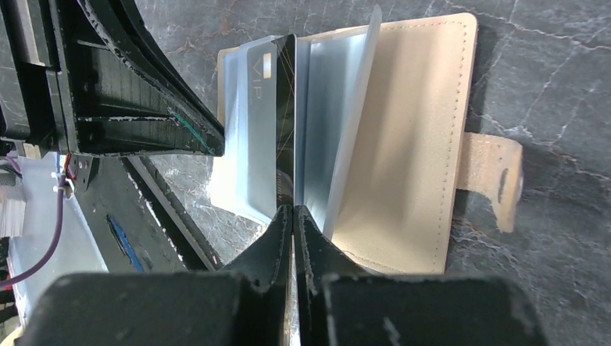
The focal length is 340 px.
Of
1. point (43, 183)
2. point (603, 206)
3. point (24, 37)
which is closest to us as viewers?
point (603, 206)

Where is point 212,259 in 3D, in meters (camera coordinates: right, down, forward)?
(-0.068, 0.063, 0.245)

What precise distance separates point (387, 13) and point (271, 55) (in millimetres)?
55

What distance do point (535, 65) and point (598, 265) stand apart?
6.7 centimetres

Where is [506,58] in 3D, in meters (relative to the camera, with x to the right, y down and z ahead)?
(0.071, -0.041, 0.120)

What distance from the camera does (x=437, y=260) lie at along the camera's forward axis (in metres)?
0.136

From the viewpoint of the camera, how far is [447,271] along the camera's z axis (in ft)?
0.441

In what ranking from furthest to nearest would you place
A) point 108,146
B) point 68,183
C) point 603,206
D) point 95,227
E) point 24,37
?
point 68,183
point 95,227
point 108,146
point 24,37
point 603,206

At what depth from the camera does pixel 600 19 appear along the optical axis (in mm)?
105

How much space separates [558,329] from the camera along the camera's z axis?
112 mm

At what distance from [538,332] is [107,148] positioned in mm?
208

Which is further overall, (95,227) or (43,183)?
(43,183)

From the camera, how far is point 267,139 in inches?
6.42

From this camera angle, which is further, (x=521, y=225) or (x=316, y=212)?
(x=316, y=212)

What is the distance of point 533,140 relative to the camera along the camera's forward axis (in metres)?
0.116

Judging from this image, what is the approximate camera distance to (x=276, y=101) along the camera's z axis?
156 mm

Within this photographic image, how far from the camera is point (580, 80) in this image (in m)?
0.108

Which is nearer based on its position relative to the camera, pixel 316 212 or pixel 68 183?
pixel 316 212

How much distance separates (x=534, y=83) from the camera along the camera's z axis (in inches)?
4.54

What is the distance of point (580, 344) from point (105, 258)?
15.77 inches

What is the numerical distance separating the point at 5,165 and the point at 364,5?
0.812 m

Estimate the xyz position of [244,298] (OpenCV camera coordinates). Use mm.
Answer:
(-7, 14, 36)
